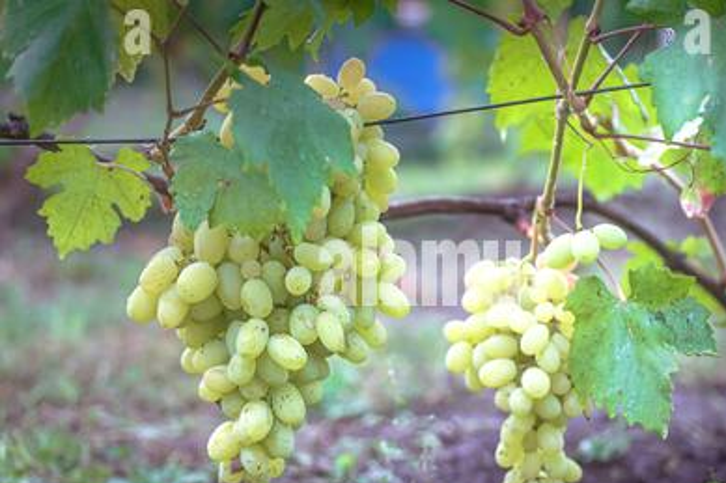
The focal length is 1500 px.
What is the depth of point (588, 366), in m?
0.895
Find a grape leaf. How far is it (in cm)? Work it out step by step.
Location: (540, 116)
Opposite edges: (497, 49), (642, 176)
Size in the image = √((642 - 497)² + (176 - 49)²) = 193 px
Real size ≈ 14.0 cm
Distance from the camera = focal length · real size / size in the image = 1500 · 14.0 / 193 = 108.8 cm
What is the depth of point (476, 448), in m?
1.350
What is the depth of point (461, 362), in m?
0.984
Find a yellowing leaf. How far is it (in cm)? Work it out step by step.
Location: (88, 194)
Opposite edges: (41, 206), (148, 187)
Size in the image = √((148 - 41)² + (206 - 187)²) = 109 px
Real size ≈ 6.9 cm
Distance from the camera = focal length · real size / size in the image = 1500 · 6.9 / 109 = 95.0 cm
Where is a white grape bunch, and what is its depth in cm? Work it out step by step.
Location: (284, 293)
Opposite edges: (209, 457), (374, 84)
Size in the image = √((374 - 209)² + (457 - 84)²) = 408 px
Real size ≈ 24.2 cm
Distance from the camera = focal length · real size / size in the image = 1500 · 24.2 / 408 = 89.0 cm
